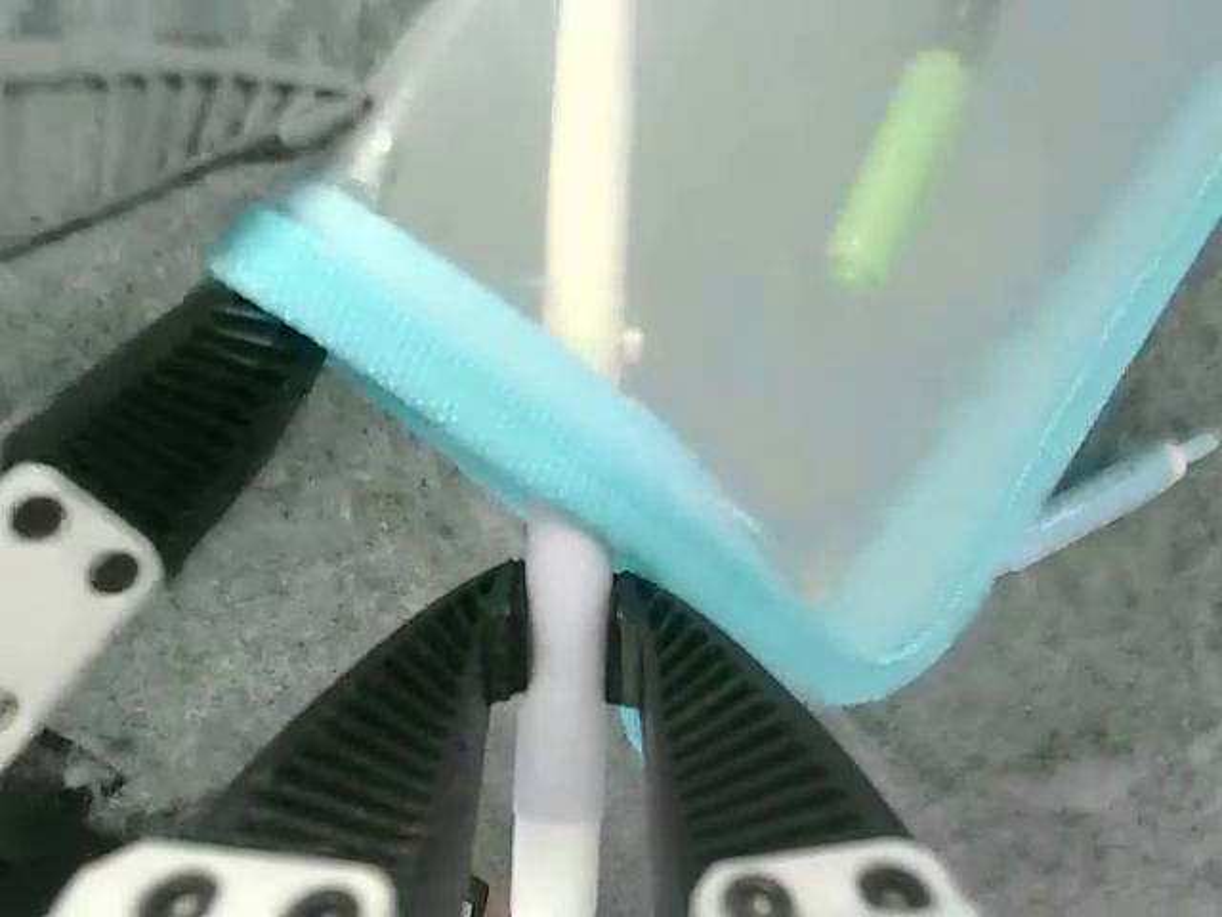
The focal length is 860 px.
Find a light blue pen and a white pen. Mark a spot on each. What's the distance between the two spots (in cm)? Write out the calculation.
Light blue pen: at (1117, 488), depth ≈ 22.7 cm
White pen: at (562, 784), depth ≈ 13.1 cm
Offset across the image ≈ 14.5 cm
Depth offset = 22.7 − 13.1 = 9.6 cm
Distance = √(offset across the image² + depth offset²) = √(14.5² + 9.6²) = 17.4 cm
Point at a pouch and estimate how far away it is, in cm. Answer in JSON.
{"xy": [764, 285], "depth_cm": 20.3}
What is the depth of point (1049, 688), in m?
0.25
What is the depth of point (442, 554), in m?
0.23
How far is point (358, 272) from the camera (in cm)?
12.1
